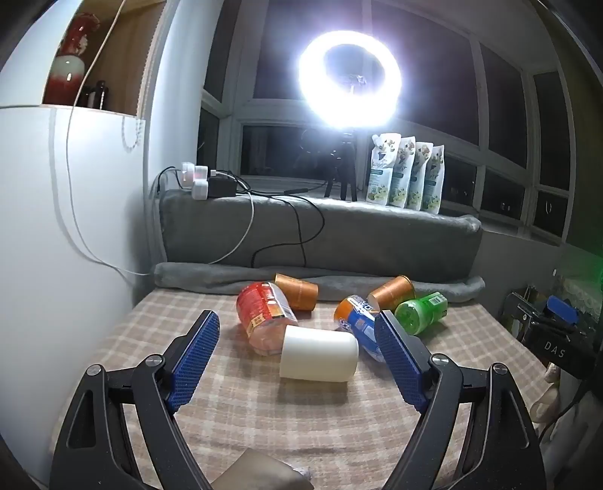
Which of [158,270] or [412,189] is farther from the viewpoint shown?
[412,189]

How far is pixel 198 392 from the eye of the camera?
0.757ft

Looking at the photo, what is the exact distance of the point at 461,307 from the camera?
17.70 inches

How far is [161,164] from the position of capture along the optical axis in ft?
1.628

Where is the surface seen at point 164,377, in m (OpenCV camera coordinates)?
(-0.047, 0.045, 0.064)

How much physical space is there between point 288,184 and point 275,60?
2.373ft

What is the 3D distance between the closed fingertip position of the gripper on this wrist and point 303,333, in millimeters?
156

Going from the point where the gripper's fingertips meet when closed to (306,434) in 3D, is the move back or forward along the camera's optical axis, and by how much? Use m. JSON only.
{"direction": "forward", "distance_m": 0.065}

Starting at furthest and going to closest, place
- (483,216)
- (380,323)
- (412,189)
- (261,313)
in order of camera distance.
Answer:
(483,216) > (412,189) > (261,313) > (380,323)

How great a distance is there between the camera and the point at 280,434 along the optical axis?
0.194 meters

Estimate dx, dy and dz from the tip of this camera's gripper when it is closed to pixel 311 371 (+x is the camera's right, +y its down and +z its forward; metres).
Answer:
(0.018, 0.110, 0.123)

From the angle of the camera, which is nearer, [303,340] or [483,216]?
[303,340]

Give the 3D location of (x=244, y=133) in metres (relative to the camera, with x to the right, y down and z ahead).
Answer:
(-0.279, -0.625, 1.100)

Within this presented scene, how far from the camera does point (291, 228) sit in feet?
1.551

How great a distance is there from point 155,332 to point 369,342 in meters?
0.340

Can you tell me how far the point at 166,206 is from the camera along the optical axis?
0.454 m

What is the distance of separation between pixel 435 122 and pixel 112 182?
151.9 centimetres

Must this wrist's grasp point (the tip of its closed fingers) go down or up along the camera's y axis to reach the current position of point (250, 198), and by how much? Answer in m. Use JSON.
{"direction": "up", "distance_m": 0.143}

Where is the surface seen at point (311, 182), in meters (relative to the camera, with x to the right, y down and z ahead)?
(0.080, -0.362, 1.201)

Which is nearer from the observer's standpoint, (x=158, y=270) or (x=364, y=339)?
(x=364, y=339)

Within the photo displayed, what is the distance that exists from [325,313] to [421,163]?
0.522 metres

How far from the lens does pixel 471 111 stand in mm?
982

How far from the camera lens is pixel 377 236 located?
48.0 centimetres

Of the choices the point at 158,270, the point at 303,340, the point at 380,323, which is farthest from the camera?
the point at 158,270

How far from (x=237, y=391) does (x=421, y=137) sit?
1.404 m

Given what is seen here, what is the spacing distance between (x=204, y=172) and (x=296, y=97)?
2.825 feet

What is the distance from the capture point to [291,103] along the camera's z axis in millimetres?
1009
